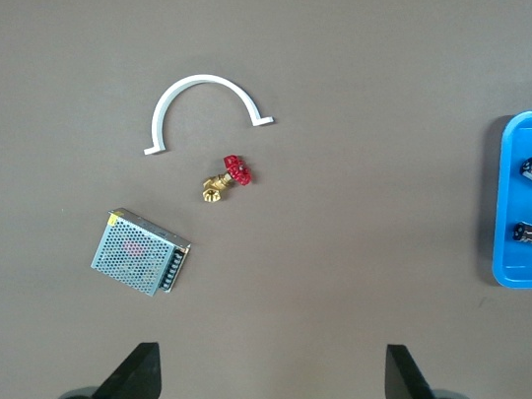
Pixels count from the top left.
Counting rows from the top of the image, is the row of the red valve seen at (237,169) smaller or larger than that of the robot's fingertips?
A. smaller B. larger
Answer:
A
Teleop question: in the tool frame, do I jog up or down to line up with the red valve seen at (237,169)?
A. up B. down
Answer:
A
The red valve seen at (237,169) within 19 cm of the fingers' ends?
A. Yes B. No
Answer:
B
